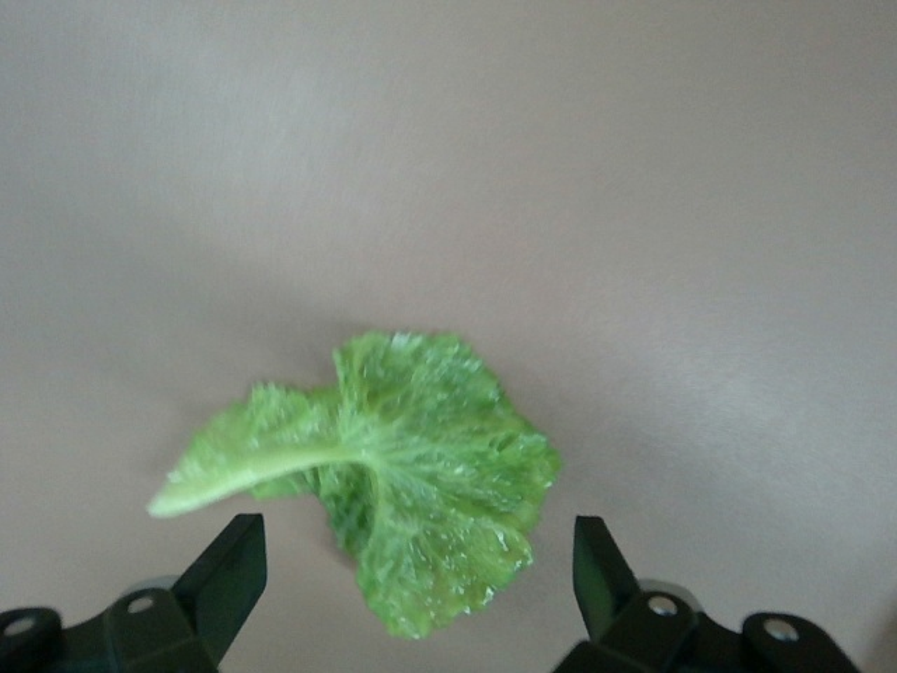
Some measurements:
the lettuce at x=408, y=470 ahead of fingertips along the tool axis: 7.7 centimetres
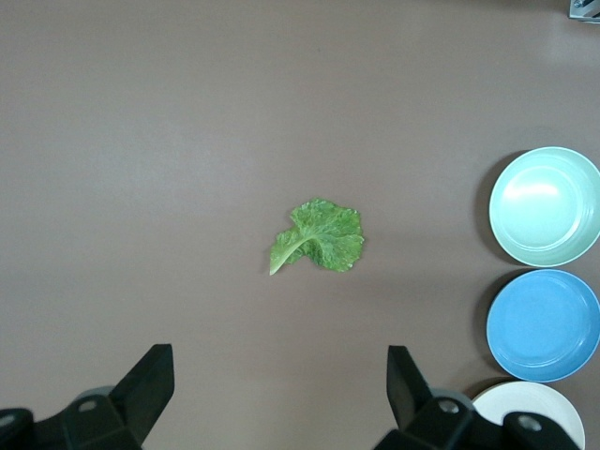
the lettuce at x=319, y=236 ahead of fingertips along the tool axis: 44.4 centimetres
